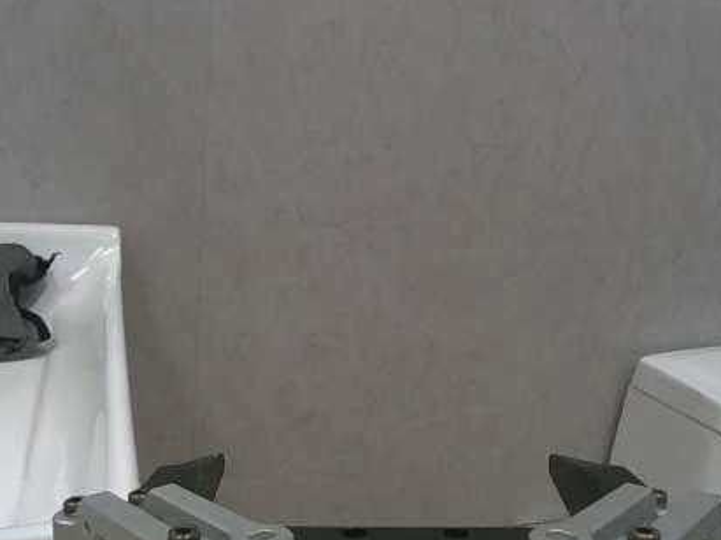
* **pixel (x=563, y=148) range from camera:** 78.7 centimetres
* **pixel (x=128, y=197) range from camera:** 65.4 centimetres
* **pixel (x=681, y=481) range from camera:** 81.9 centimetres
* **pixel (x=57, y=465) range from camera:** 35.9 centimetres
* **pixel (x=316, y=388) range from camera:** 76.8 centimetres
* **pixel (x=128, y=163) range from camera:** 64.6 centimetres
